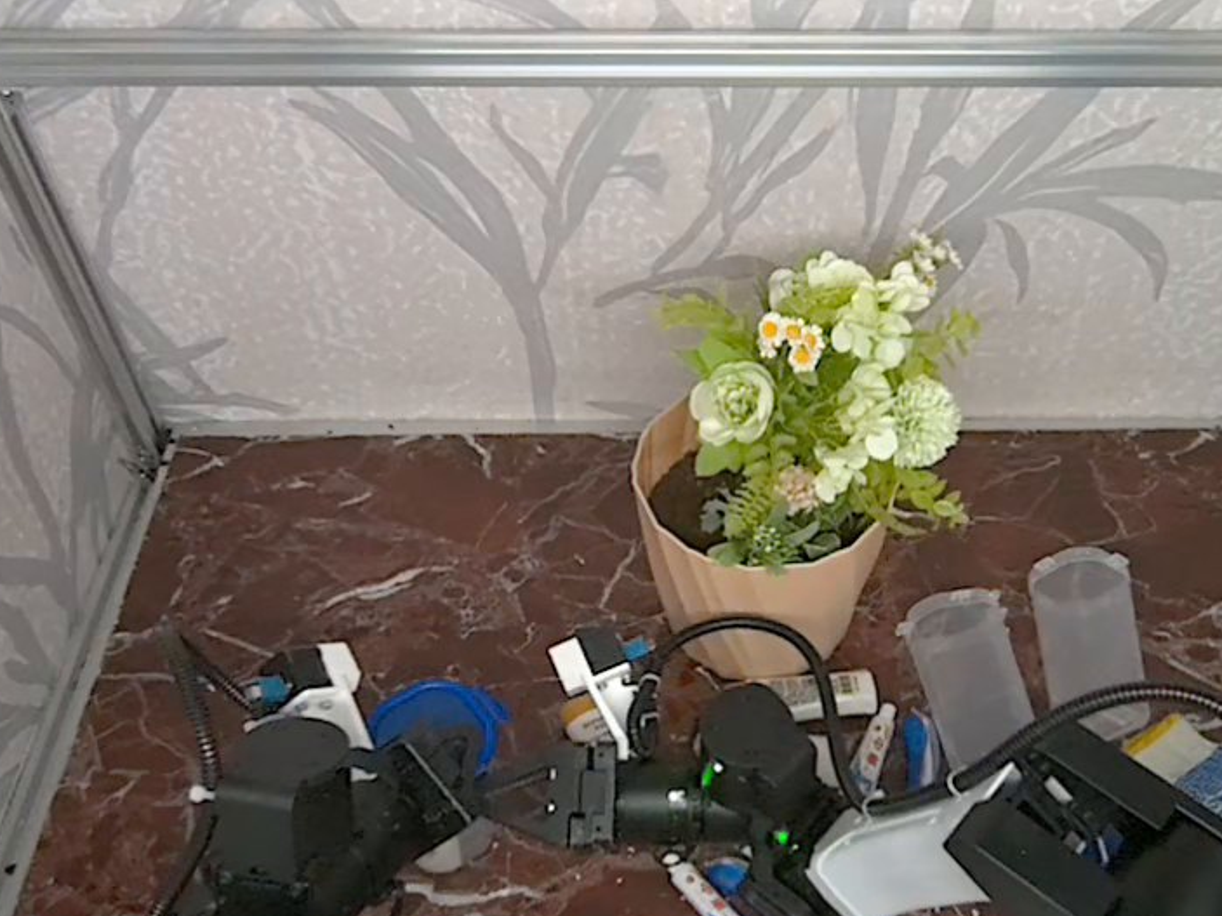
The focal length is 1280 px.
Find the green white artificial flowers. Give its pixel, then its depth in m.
(819, 419), 0.859 m
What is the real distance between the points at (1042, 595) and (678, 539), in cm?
34.7
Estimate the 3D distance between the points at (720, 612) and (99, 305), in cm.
63.3
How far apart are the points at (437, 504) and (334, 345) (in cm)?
18.1
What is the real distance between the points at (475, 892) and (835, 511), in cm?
38.5
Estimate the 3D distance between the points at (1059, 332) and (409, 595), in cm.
64.3
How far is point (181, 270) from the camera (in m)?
1.127
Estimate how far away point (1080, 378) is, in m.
1.236
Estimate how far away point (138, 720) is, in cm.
103.2
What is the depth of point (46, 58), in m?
0.953
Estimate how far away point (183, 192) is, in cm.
106.7
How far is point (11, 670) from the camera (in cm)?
105.1
